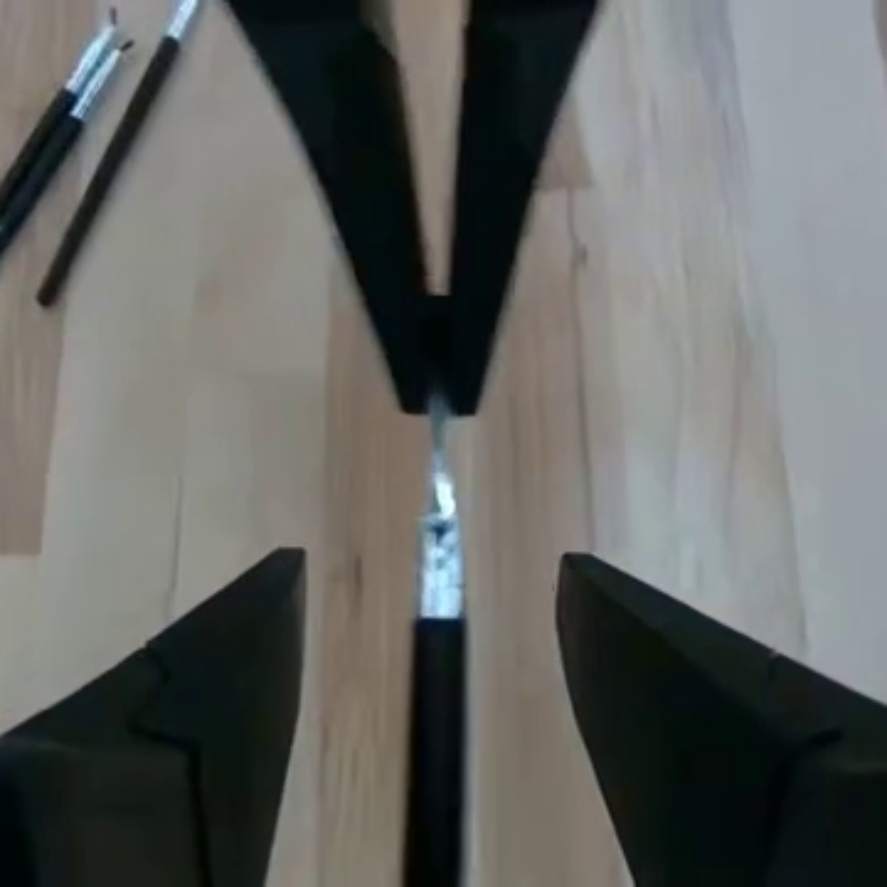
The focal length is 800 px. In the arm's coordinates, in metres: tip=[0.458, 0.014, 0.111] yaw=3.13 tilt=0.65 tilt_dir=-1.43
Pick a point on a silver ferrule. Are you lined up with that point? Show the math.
Silver ferrule: pixel (102, 40)
Going straight down, the gripper lands at: (445, 632)
Error right in the image ≈ -0.115 m
Error up in the image ≈ 0.206 m
Image right, in the arm's axes = (cos(yaw), sin(yaw)) = (cos(3.13), sin(3.13)) = (-1.000, 0.012)
Image up, in the arm's axes = (-sin(yaw), cos(yaw)) = (-0.012, -1.000)
Move = error right × image right + error up × image up = -0.115 × (-1.000, 0.012) + 0.206 × (-0.012, -1.000) = (0.113, -0.207) m
New position = tip + move = (0.458, 0.014) + (0.113, -0.207) = (0.571, -0.193) m
Distance to move = √(0.113² + (-0.207)²) = 0.236 m
Lined up (within 0.02 m)? 0.236 ≥ 0.02, so no
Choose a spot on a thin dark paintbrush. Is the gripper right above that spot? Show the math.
Thin dark paintbrush: pixel (65, 136)
Going straight down, the gripper lands at: (445, 632)
Error right in the image ≈ -0.126 m
Error up in the image ≈ 0.167 m
Image right, in the arm's axes = (cos(yaw), sin(yaw)) = (cos(3.13), sin(3.13)) = (-1.000, 0.012)
Image up, in the arm's axes = (-sin(yaw), cos(yaw)) = (-0.012, -1.000)
Move = error right × image right + error up × image up = -0.126 × (-1.000, 0.012) + 0.167 × (-0.012, -1.000) = (0.124, -0.169) m
New position = tip + move = (0.458, 0.014) + (0.124, -0.169) = (0.582, -0.155) m
Distance to move = √(0.124² + (-0.169)²) = 0.210 m
Lined up (within 0.02 m)? 0.210 ≥ 0.02, so no
